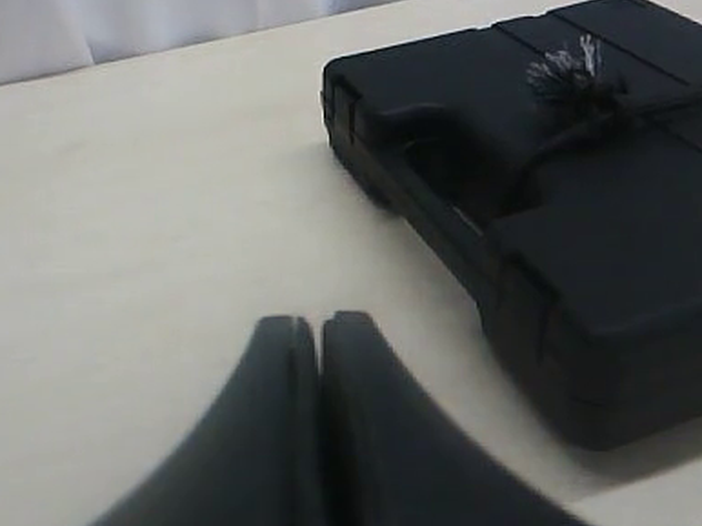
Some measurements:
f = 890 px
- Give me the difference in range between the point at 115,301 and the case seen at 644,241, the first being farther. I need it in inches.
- around 3.5 inches
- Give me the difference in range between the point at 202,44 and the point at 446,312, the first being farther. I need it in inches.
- around 10.0 inches
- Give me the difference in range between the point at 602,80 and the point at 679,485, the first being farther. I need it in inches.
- around 2.9 inches
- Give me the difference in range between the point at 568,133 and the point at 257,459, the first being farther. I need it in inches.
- around 12.4 inches
